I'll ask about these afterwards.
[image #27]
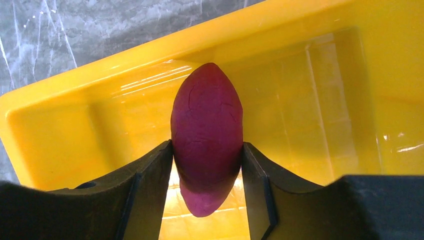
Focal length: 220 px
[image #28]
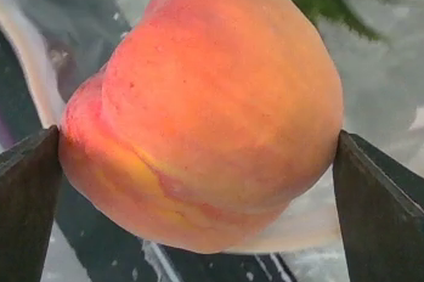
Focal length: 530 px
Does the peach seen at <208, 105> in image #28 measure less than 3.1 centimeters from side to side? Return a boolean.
false
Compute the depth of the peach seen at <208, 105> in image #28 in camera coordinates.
around 12.2 centimeters
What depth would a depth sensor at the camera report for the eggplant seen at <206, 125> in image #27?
around 11.7 centimeters
